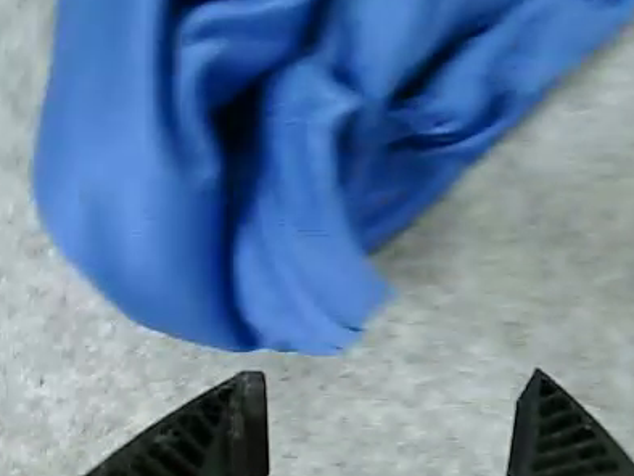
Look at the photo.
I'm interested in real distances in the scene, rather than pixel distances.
### distance the point at <229, 369> and the point at <29, 235>
approx. 7.7 cm

### Give the depth of the point at <29, 235> relative to the camera.
approx. 23.3 cm

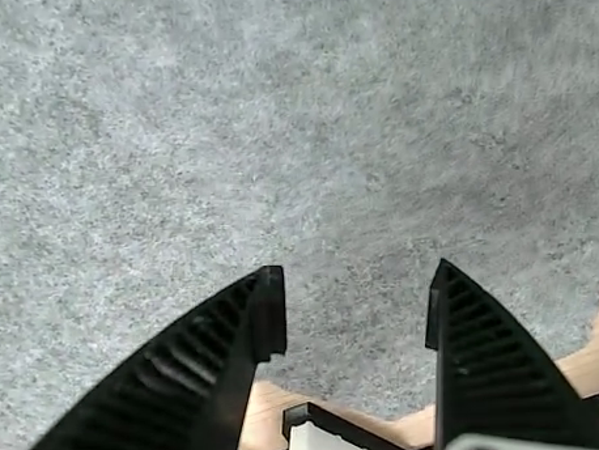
### distance the point at <360, 86> and the point at <377, 139>
approx. 2.0 cm

### Give the depth of the point at <360, 86> relative to the camera.
approx. 19.5 cm

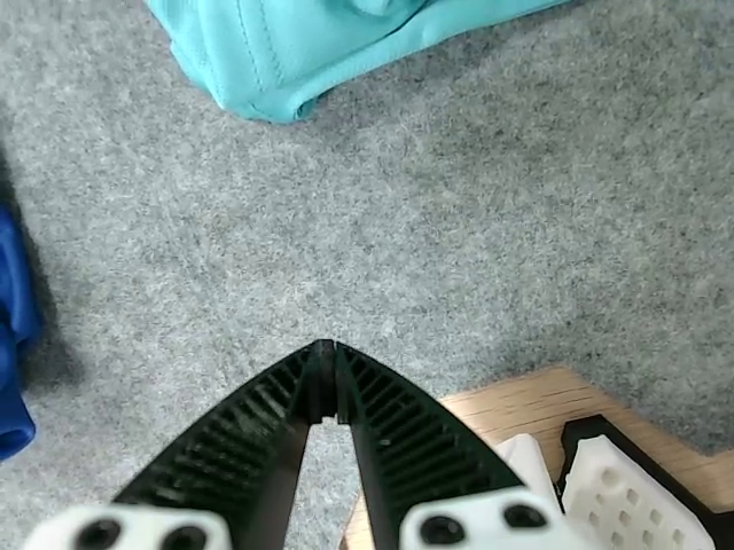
### distance the point at <535, 165> and the point at <196, 487>
approx. 14.2 cm

### Give the depth of the point at <357, 136> relative to the camera.
approx. 18.2 cm

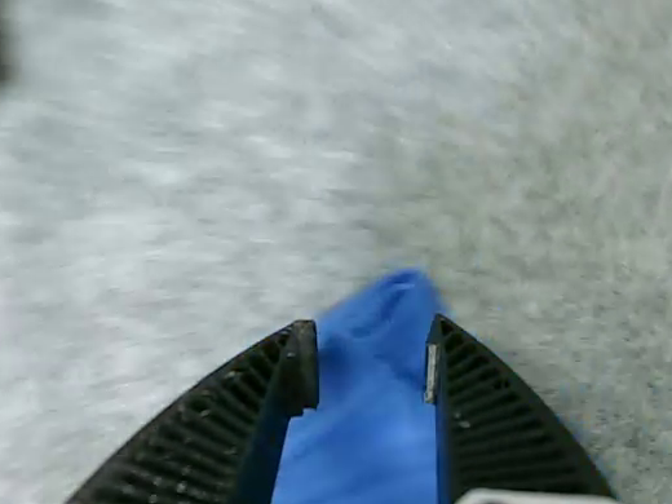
### distance the point at <188, 366> and the point at <622, 277>
approx. 11.5 cm

### Give the depth of the point at <357, 60> relative to the camera.
approx. 14.5 cm

